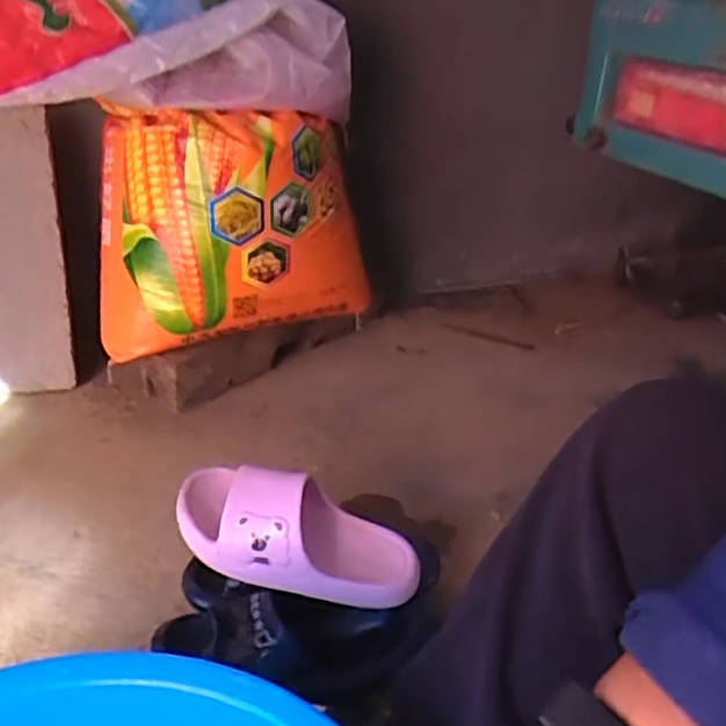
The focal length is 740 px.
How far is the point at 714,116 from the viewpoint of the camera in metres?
0.884

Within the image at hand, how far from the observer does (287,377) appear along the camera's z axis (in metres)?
1.212

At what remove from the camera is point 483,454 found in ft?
3.527

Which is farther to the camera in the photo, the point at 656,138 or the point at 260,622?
the point at 656,138

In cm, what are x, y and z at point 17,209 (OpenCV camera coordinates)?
(-49.1, -21.8, 105.8)

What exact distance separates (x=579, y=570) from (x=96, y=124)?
0.878 m

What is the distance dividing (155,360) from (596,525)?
0.775 m

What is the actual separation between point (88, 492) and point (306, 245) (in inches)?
17.74

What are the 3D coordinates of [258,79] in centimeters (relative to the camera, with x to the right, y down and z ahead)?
(-13.6, -36.9, 96.8)

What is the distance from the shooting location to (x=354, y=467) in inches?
41.31

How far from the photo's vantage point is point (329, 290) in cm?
116.1

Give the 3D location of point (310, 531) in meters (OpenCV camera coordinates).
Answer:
(-0.051, 0.164, 0.725)

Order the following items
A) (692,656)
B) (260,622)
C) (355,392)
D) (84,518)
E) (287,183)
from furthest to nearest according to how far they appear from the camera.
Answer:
(355,392)
(287,183)
(84,518)
(260,622)
(692,656)

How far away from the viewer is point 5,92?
859 mm

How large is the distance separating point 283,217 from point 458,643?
0.651 meters

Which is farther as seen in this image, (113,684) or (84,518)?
(84,518)

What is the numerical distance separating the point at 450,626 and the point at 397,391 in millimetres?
646

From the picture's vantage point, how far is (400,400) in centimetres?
117.4

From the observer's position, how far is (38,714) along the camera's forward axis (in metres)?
0.516

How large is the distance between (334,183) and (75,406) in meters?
0.517

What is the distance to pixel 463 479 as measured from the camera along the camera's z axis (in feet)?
3.434

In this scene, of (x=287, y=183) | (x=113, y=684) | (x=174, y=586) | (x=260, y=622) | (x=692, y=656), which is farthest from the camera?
(x=287, y=183)

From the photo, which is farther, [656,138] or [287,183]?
[287,183]
